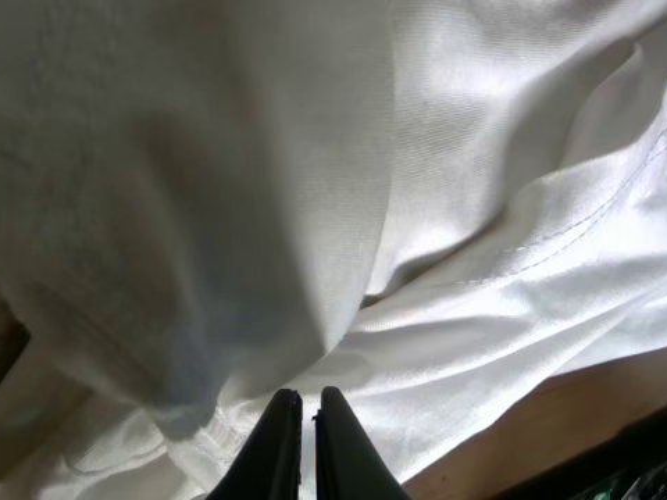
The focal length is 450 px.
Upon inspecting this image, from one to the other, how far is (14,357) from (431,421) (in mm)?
167

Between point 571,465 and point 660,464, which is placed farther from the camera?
point 660,464

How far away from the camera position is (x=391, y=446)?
0.200 metres

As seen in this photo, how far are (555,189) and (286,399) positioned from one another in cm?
12.9

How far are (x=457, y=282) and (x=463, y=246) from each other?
0.043ft

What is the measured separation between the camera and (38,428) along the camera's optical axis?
105 mm

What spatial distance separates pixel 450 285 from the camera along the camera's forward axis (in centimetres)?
16.2

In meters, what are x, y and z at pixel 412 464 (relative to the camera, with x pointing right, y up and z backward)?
(0.035, -0.097, -0.206)

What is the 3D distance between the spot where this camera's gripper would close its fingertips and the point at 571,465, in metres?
0.355

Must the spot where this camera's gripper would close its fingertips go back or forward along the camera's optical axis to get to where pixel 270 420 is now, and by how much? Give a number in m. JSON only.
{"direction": "back", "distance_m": 0.019}

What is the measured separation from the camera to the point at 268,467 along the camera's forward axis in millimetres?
61

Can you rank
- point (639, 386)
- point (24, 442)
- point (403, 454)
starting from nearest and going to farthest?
point (24, 442), point (403, 454), point (639, 386)

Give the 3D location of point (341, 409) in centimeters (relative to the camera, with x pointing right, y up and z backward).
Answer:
(0.1, -2.8, -8.1)

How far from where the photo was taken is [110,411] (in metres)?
0.112

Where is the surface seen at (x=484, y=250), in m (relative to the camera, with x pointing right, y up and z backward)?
(0.053, 0.000, -0.163)

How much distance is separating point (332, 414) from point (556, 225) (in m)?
0.123

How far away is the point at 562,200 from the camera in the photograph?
0.164 meters

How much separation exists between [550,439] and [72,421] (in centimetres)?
30.4

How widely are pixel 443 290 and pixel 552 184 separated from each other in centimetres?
5.4

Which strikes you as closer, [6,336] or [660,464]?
[6,336]

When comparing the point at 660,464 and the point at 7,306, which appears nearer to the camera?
the point at 7,306

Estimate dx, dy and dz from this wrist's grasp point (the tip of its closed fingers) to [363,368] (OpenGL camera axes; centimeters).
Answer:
(1.9, -0.9, -6.9)

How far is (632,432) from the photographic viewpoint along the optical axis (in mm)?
406

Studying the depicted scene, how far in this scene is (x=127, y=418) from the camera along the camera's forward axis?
0.115 metres

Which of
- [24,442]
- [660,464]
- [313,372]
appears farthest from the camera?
[660,464]

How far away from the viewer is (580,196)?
16.5 cm

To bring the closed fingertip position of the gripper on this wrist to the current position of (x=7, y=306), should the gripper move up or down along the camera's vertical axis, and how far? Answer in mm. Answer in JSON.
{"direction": "up", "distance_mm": 22}
